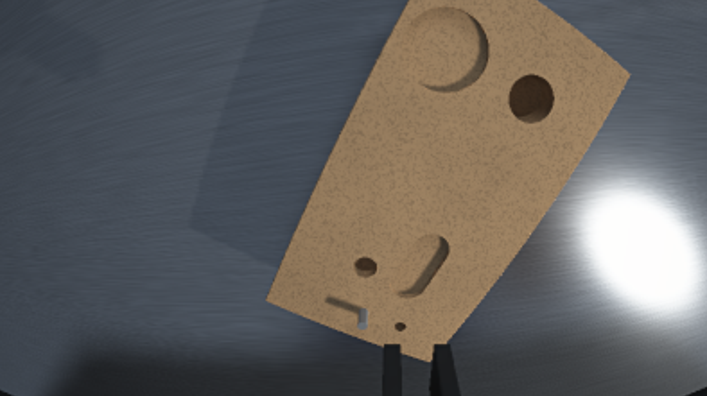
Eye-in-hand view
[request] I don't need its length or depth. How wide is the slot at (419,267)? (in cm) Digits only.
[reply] 2.1
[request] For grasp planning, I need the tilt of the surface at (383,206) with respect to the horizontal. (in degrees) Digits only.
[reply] 0
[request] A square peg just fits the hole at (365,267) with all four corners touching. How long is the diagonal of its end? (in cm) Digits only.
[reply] 1.4
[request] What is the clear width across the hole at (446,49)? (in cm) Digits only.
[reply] 4.1
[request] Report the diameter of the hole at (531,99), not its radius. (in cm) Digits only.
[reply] 2.4
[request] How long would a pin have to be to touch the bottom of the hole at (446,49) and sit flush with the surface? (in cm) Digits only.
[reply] 0.3
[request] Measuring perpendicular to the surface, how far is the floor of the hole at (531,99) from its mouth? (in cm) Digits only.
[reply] 1.7
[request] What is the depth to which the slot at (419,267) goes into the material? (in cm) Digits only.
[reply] 0.4
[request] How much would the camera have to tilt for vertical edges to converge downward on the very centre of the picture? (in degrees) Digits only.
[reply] 24
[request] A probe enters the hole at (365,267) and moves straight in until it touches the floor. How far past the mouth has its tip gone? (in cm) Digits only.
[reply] 0.7
